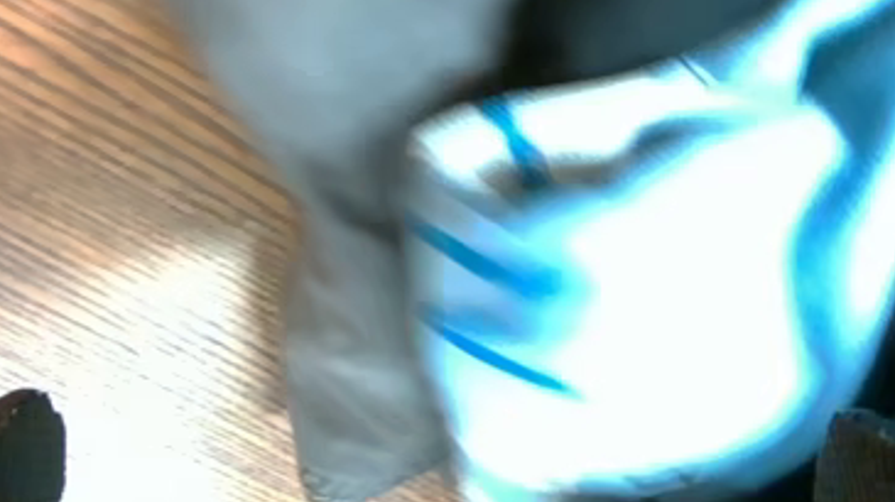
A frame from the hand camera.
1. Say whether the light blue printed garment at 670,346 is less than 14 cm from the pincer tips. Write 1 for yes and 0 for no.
1
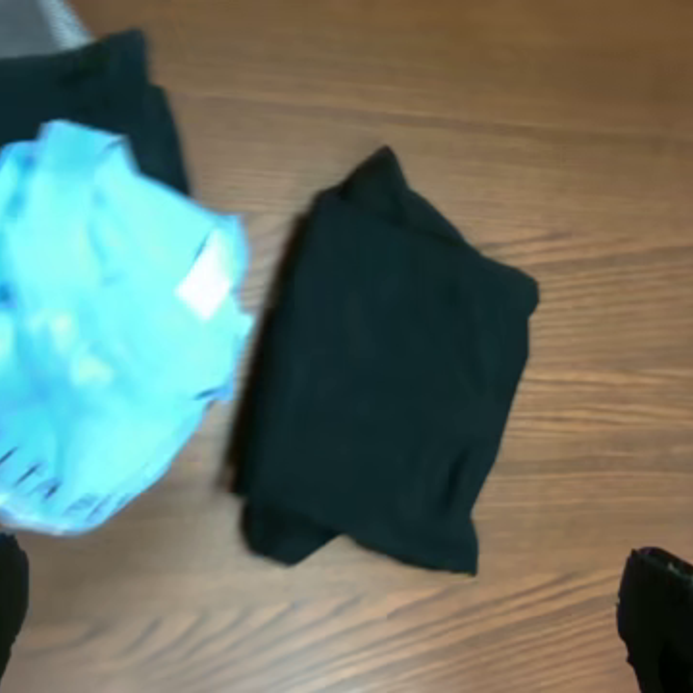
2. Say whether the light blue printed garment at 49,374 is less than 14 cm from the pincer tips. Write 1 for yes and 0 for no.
0
